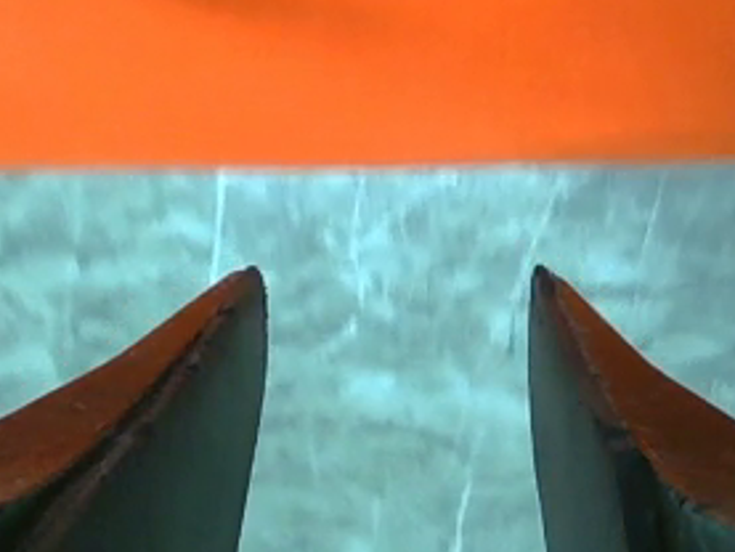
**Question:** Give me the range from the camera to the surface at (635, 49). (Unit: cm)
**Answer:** 19

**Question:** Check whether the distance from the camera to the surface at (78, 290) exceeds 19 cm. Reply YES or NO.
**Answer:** YES.

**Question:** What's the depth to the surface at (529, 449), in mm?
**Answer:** 253

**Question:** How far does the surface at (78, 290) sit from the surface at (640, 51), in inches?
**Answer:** 6

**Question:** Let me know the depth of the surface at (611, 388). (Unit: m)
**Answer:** 0.10

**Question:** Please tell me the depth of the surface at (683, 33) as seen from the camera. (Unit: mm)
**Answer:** 187

